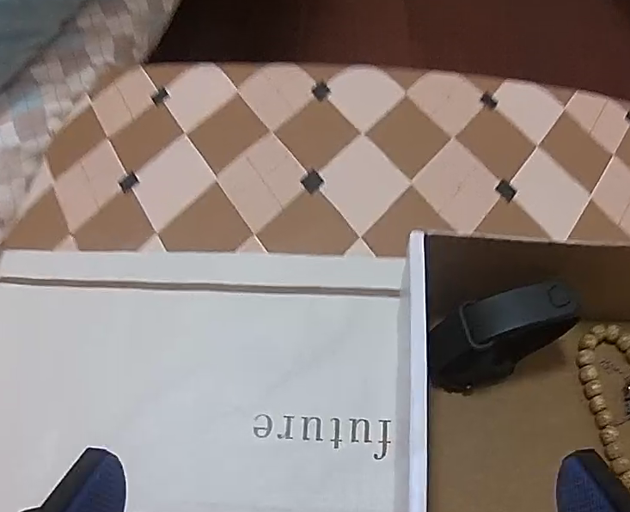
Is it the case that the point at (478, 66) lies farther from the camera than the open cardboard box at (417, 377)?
yes

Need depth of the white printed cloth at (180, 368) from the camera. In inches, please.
10.3

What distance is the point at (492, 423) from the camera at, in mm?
236

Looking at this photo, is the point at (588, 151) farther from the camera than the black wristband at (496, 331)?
yes

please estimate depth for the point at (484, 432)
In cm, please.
23.4

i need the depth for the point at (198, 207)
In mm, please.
316

